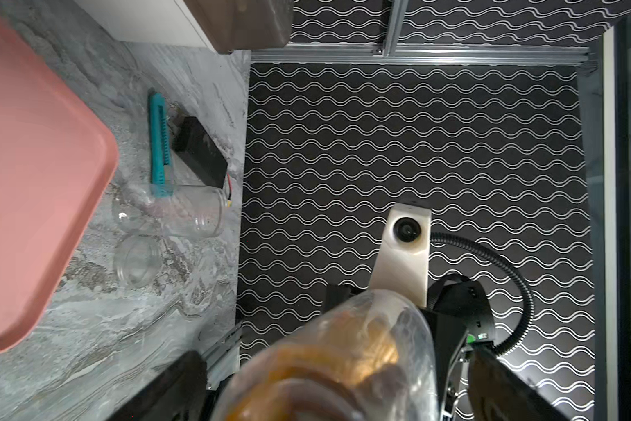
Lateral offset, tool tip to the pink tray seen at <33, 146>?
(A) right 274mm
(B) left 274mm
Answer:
(B)
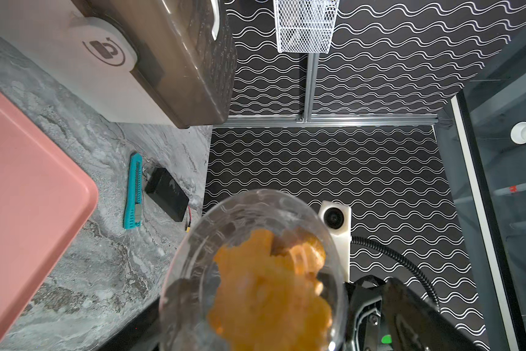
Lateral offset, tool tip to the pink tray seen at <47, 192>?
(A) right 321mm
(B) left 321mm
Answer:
(B)
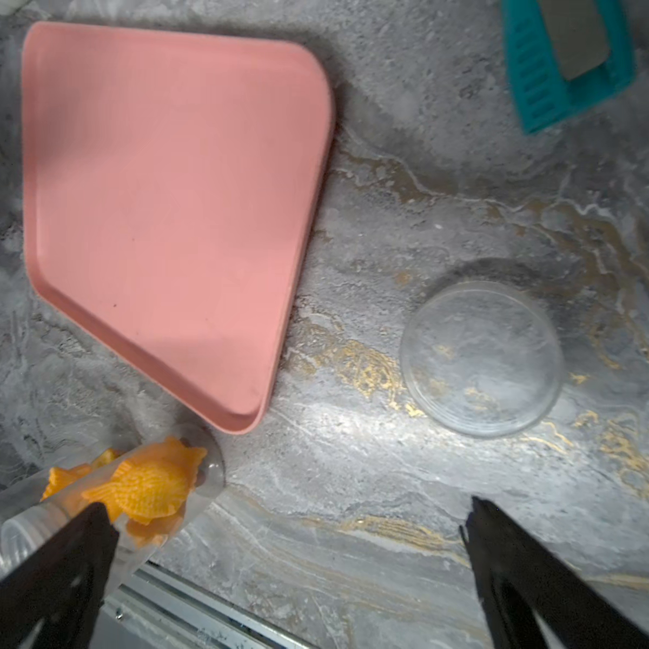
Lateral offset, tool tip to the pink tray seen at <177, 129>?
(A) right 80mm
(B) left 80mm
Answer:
(B)
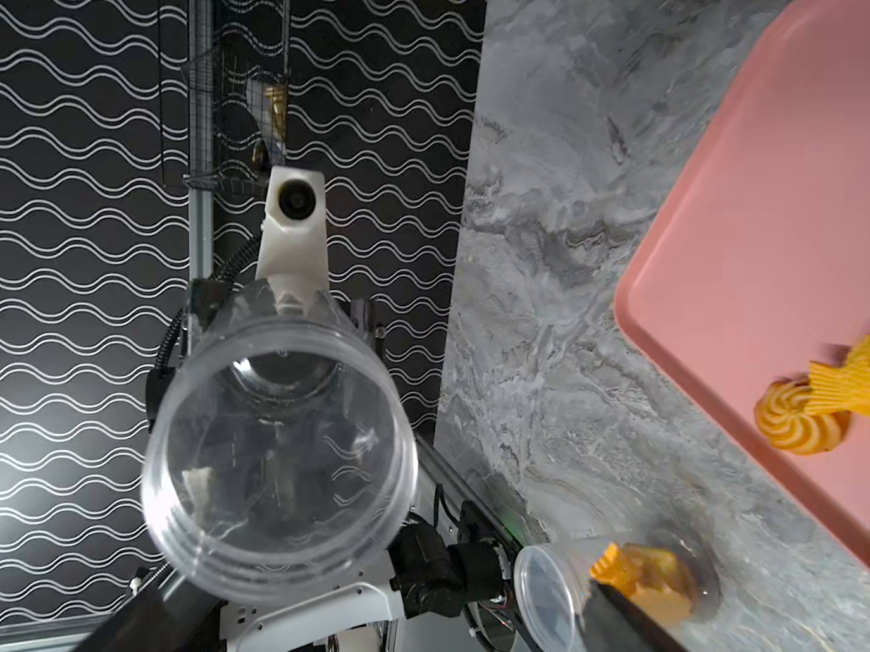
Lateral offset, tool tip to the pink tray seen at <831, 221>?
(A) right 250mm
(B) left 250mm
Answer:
(A)
